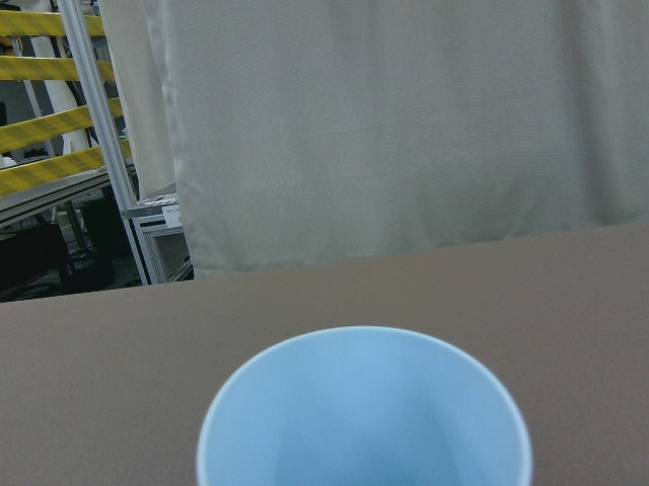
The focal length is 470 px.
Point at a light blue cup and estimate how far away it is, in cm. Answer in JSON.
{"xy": [341, 405], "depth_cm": 17.8}
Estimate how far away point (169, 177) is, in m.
1.24
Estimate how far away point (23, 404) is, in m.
0.29
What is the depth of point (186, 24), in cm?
92.2
